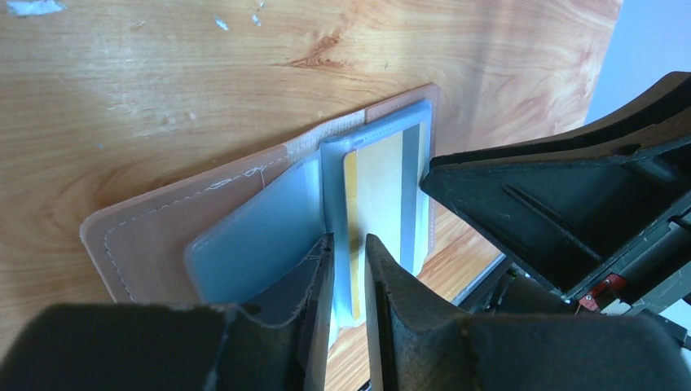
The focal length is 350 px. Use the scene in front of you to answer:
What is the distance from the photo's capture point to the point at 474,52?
0.656 feet

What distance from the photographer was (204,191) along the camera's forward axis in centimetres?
10.3

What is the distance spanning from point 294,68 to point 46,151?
70mm

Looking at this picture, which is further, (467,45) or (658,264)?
(467,45)

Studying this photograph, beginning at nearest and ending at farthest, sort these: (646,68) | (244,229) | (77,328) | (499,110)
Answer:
1. (77,328)
2. (244,229)
3. (499,110)
4. (646,68)

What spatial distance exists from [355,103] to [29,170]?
0.334ft

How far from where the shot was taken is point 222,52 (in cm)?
9.6

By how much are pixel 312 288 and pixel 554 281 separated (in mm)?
121

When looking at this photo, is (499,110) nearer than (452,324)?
No

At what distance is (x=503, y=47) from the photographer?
0.226m

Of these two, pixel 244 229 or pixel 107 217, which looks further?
pixel 244 229

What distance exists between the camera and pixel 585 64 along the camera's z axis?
1.300 feet

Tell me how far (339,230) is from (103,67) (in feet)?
0.310

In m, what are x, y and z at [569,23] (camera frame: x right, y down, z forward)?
(0.193, -0.157, 0.309)

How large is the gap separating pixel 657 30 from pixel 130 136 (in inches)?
24.74

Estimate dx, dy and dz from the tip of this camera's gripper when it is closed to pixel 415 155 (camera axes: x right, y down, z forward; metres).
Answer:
(0.032, -0.039, 0.021)

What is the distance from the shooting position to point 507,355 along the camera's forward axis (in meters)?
0.031

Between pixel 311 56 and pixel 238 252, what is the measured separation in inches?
2.75

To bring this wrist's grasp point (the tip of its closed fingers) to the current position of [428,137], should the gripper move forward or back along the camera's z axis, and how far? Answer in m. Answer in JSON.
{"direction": "forward", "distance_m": 0.028}

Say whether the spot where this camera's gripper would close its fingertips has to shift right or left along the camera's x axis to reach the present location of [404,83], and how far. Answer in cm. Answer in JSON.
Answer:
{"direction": "right", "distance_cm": 2.5}

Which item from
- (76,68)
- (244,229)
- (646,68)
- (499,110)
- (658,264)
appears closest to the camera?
(76,68)

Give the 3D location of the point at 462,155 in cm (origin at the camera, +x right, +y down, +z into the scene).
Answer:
(5.3, -2.1, 16.8)

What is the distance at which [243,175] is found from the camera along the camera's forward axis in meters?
0.111

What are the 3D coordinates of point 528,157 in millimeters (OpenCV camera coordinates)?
(75, -18, 150)

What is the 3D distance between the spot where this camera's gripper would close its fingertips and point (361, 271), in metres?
0.021

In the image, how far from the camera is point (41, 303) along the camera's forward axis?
0.273 ft

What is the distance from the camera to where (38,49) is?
0.227 feet
